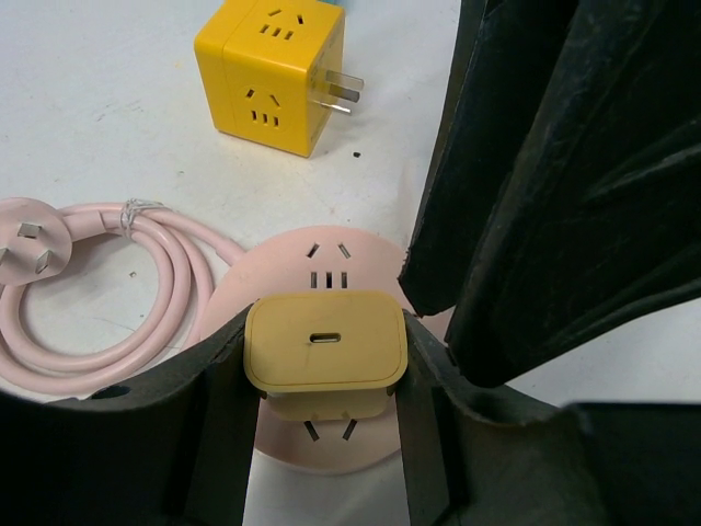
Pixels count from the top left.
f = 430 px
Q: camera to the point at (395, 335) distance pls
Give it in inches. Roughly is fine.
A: 4
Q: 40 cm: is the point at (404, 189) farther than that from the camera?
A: No
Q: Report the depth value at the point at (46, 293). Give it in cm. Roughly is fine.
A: 20
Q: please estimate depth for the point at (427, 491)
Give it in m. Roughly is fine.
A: 0.08
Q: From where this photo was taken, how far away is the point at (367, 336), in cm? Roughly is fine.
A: 11
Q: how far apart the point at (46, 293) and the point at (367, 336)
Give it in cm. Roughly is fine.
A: 17
